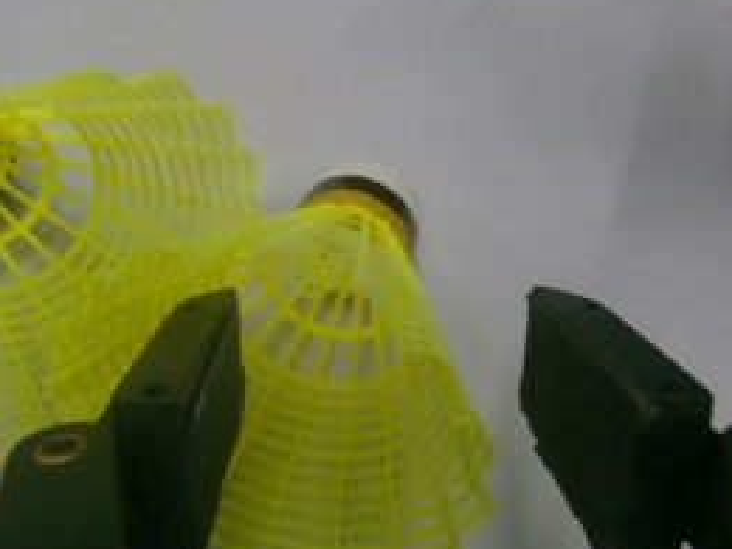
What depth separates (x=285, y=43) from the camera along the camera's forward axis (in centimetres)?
19.0

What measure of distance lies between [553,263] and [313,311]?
73mm

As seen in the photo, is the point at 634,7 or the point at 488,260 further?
the point at 634,7

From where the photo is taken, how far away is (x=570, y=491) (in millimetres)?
84

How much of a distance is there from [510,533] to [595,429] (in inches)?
2.15

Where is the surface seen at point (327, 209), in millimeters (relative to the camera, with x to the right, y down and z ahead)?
(-7, -12, 114)

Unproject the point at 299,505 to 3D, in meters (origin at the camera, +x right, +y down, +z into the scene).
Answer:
(-0.012, 0.041, 0.107)

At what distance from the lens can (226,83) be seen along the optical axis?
174mm

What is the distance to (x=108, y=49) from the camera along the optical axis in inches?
6.68

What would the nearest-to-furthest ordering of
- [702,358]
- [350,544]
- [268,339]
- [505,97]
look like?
[350,544] < [268,339] < [702,358] < [505,97]

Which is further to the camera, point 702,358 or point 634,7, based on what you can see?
point 634,7

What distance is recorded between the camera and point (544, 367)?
0.297 feet

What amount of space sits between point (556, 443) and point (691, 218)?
0.435 feet

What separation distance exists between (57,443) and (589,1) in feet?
0.85

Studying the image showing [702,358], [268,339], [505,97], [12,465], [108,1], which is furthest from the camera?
[505,97]

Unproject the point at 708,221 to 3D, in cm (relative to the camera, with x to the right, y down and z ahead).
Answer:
(10.3, -1.6, 19.3)

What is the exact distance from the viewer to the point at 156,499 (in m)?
0.06

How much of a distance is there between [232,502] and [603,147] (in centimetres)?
15.8

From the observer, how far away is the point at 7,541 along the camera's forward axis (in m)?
0.05

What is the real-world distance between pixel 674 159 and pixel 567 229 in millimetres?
60

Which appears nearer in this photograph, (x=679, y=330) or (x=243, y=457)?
(x=243, y=457)

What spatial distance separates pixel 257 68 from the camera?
180 millimetres

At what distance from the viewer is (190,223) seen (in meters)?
0.12
